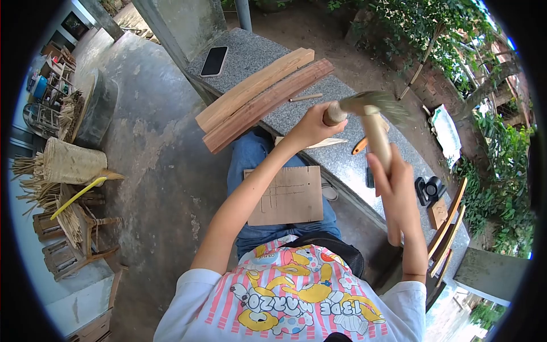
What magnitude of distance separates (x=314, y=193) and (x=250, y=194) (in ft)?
0.732

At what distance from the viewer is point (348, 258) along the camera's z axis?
359mm

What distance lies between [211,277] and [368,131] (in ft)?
1.070

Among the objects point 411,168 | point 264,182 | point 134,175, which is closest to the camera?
point 411,168

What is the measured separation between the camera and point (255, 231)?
497 mm

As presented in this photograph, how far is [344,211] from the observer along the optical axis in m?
1.056

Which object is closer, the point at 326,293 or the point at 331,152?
the point at 326,293

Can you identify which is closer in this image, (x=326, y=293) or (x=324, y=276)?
(x=326, y=293)

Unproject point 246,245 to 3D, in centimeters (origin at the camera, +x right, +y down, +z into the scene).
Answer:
(-9.1, 22.4, 50.5)

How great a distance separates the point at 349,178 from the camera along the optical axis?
1.577 ft

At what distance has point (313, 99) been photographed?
0.506 metres

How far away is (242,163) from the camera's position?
0.502 metres

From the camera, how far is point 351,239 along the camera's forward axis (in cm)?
107.9

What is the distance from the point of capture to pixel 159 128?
43.34 inches

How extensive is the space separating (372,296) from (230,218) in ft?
1.058

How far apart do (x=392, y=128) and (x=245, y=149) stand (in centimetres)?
50.9

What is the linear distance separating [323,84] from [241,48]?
0.340m

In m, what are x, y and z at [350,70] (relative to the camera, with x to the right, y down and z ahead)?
(0.854, -1.184, 1.617)

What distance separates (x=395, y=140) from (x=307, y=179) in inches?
13.77

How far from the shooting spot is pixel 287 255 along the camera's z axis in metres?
0.315

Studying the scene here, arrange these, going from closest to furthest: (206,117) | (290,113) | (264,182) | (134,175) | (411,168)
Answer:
(411,168)
(264,182)
(206,117)
(290,113)
(134,175)

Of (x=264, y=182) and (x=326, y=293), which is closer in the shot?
(x=326, y=293)

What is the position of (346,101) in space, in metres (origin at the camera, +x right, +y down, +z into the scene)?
(0.098, -0.100, 0.214)
